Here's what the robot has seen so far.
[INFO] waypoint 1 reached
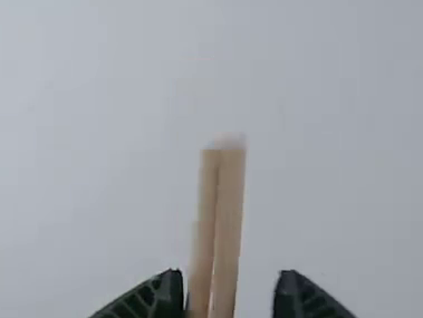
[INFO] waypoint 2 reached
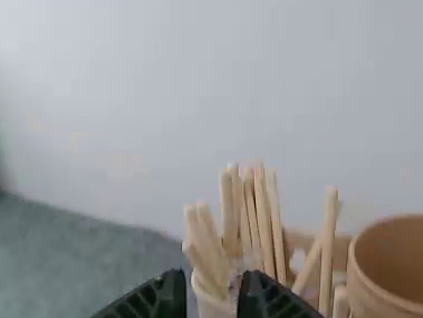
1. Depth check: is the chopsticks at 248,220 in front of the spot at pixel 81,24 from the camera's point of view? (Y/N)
Y.
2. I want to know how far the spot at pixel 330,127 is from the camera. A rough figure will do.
40 centimetres.
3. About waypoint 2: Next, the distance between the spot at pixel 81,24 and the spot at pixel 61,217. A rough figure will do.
21 centimetres.
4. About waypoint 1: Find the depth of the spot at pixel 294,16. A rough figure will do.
35 centimetres.
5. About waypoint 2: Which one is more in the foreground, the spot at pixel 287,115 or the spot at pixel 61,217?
The spot at pixel 287,115.
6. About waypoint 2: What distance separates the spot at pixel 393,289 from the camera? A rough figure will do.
24 centimetres.
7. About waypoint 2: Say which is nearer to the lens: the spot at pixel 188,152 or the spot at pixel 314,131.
The spot at pixel 314,131.
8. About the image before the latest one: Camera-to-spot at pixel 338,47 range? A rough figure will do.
33 centimetres.
